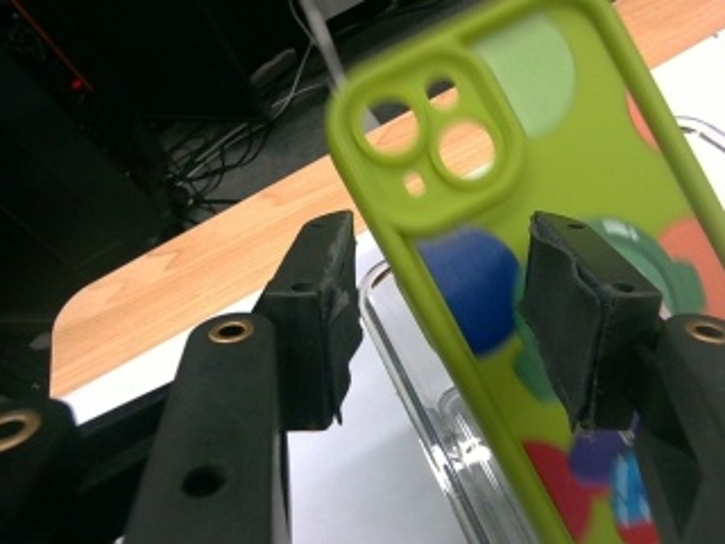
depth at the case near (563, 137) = 11.4 centimeters
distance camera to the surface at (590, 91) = 11.3 centimeters
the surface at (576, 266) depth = 7.9 centimeters
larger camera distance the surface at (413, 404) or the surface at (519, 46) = The surface at (413, 404)
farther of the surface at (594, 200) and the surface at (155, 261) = The surface at (155, 261)
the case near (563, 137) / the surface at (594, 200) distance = 1.7 centimeters
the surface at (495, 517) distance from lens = 14.6 centimeters
